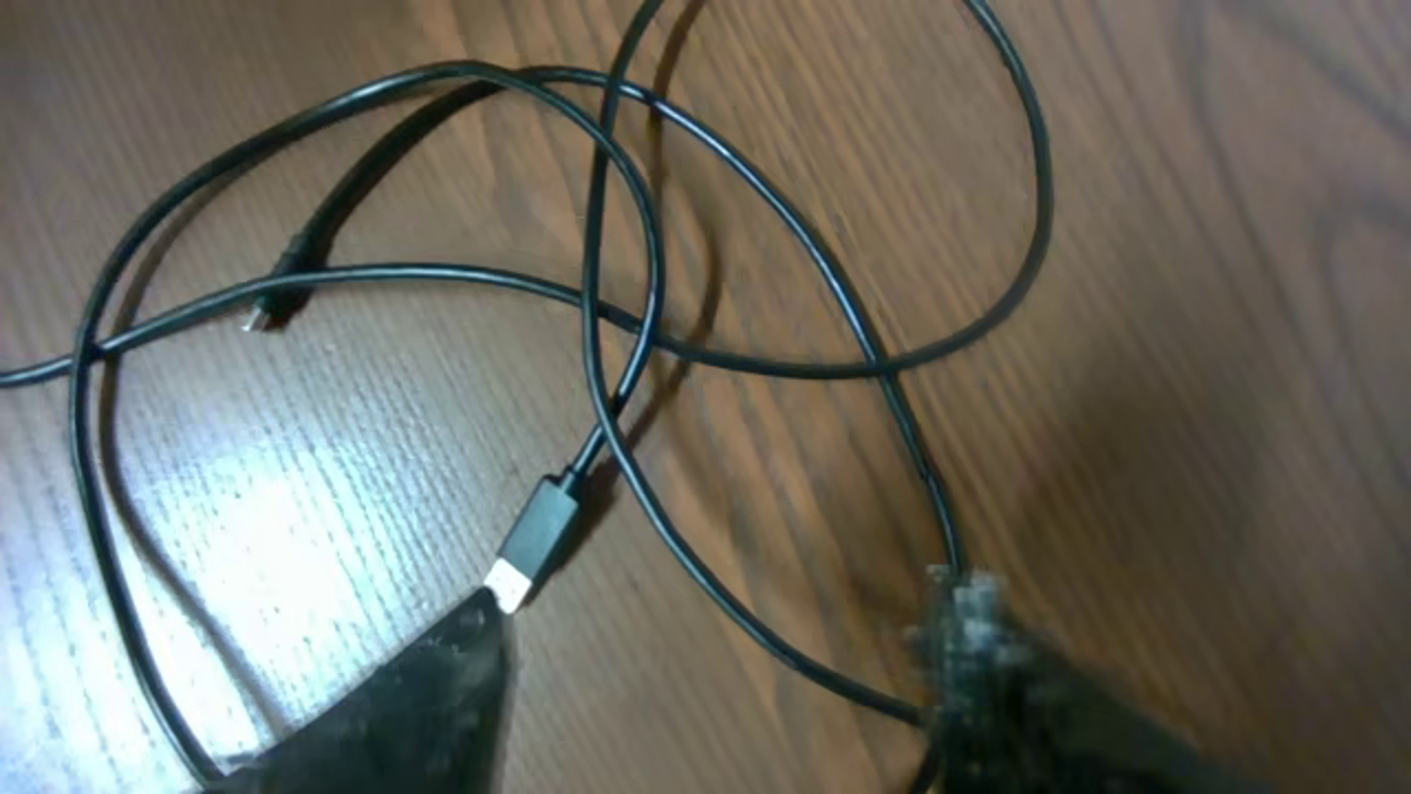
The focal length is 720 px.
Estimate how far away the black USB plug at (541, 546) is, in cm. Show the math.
Physical size ~ 1.5 cm
Edges: (513, 530), (558, 556)
Size in pixels = sqrt((558 - 513)**2 + (556 - 530)**2) = 52 px
Distance from the camera = focal length * physical size / size in pixels = 720 * 1.5 / 52 = 20.8 cm
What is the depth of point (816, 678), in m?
0.201
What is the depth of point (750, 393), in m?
0.220
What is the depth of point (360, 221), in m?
0.219
